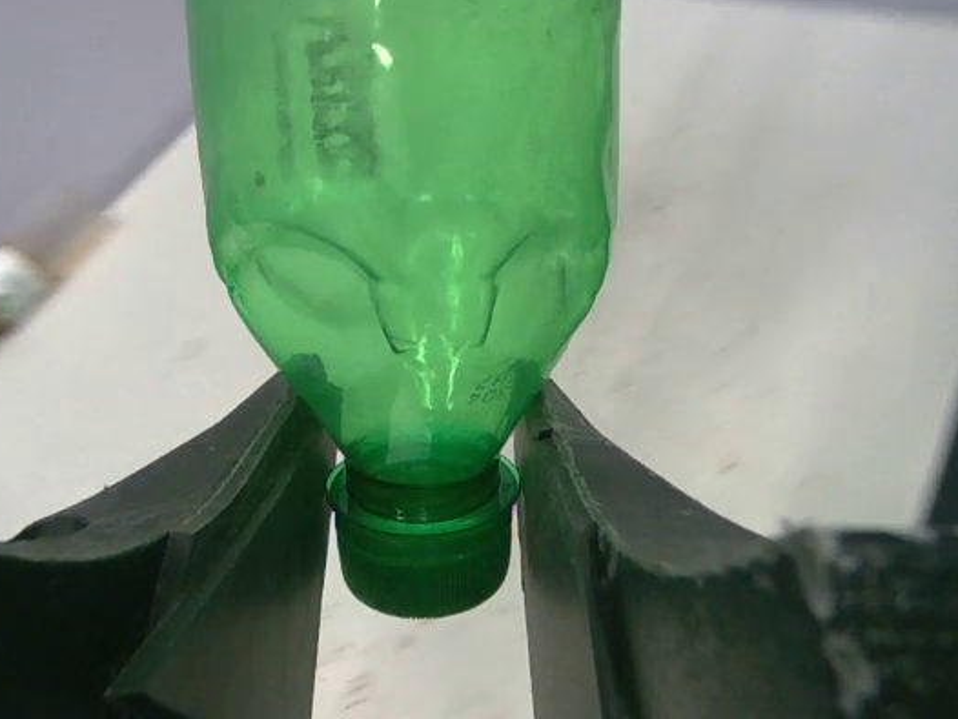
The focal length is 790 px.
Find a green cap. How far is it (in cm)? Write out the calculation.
Location: (423, 568)
Edges: (337, 543), (510, 537)
Size in the image = sqrt((510 - 337)^2 + (543 - 537)^2) = 173 px
Real size: about 2.5 cm
Depth = focal length * real size / size in the image = 790 * 2.5 / 173 = 11.4 cm
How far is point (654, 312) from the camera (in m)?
0.523
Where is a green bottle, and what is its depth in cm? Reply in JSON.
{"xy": [403, 0], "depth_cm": 8.7}
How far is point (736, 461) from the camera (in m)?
0.450
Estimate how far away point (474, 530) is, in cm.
10.9
